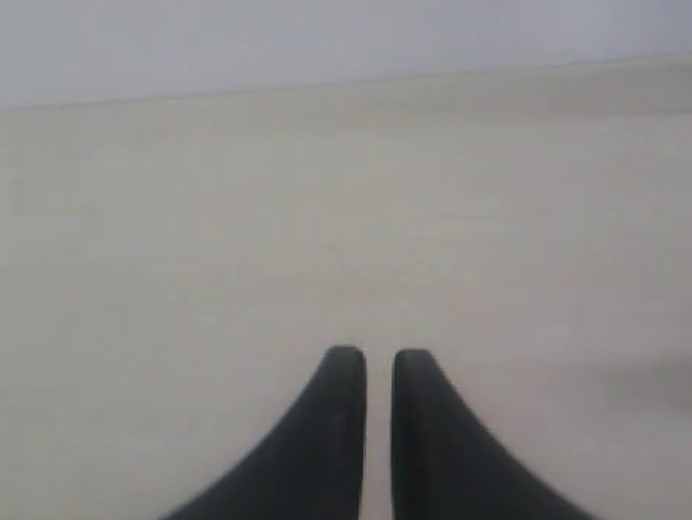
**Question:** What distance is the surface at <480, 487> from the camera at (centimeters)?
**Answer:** around 8 centimeters

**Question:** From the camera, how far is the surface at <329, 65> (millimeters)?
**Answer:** around 687 millimeters

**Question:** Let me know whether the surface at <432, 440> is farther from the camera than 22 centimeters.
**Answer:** nope

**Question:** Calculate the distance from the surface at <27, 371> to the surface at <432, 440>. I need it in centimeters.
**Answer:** around 39 centimeters

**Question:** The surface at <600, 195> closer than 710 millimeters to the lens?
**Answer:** yep

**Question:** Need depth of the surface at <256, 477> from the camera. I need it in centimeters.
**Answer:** around 8 centimeters

